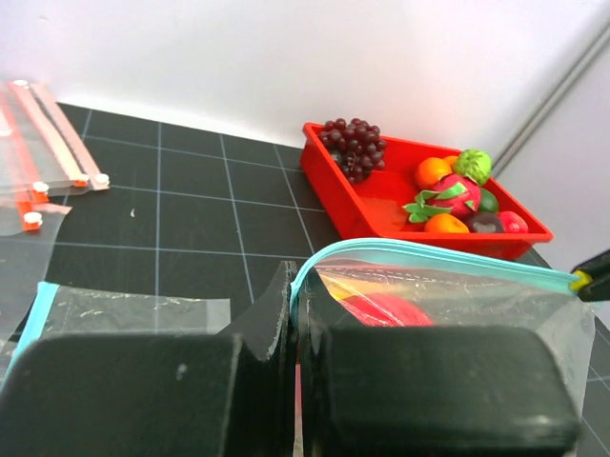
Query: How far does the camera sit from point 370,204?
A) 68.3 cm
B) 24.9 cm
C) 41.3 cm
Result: A
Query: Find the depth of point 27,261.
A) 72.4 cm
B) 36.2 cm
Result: B
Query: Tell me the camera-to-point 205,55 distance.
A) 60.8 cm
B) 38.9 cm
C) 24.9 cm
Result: A
